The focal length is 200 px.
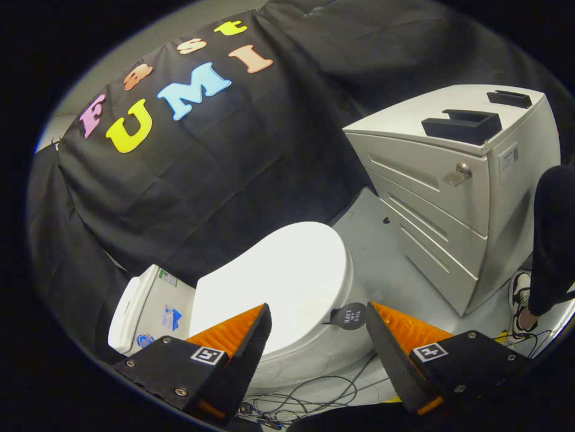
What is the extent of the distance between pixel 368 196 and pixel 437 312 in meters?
0.815

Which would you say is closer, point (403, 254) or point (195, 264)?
point (403, 254)

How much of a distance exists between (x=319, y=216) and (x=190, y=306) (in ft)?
3.170

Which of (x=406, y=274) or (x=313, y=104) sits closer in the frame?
(x=406, y=274)

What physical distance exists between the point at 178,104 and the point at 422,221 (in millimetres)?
1252

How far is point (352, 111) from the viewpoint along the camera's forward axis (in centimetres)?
98.5

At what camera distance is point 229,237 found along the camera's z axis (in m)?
1.117

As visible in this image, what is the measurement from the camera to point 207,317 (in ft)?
1.257

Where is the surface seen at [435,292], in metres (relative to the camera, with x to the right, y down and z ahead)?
(0.448, 0.272, 0.448)

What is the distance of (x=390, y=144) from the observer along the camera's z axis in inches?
10.03

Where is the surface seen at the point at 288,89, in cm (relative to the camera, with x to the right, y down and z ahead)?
(-3.1, -83.9, 93.8)

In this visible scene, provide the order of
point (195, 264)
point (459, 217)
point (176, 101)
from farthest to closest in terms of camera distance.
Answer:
1. point (195, 264)
2. point (176, 101)
3. point (459, 217)

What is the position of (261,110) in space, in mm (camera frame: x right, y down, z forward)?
(-164, -655, 948)

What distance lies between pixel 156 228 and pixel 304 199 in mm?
915

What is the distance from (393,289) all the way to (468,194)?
553 millimetres

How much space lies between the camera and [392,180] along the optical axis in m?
0.351

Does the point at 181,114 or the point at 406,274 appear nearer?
the point at 406,274

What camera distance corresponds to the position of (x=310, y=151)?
109.8 cm

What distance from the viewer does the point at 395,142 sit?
235 millimetres

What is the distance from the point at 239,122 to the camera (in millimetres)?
942

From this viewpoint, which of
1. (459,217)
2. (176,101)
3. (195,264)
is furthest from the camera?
(195,264)

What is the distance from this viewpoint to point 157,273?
18.49 inches

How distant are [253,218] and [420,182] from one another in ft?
3.175
